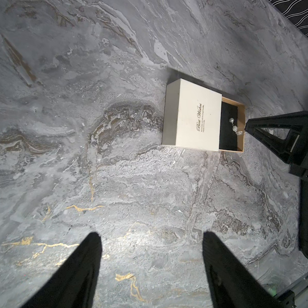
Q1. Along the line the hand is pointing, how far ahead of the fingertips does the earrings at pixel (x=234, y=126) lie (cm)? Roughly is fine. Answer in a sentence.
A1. The forward distance from the fingertips along the approach axis to the earrings at pixel (x=234, y=126) is 25 cm.

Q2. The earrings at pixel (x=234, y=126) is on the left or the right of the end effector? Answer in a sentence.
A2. With the gripper as reference, the earrings at pixel (x=234, y=126) sits to the right.

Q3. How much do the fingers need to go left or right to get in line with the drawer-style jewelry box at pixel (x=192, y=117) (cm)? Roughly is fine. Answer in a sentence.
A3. The side-to-side move that centers the gripper on the drawer-style jewelry box at pixel (x=192, y=117) is 6 cm right.

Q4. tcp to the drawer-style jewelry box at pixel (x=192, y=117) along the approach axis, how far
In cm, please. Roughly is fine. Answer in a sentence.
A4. Depth-wise, along the approach, the drawer-style jewelry box at pixel (x=192, y=117) lies in front of the fingers by 19 cm.

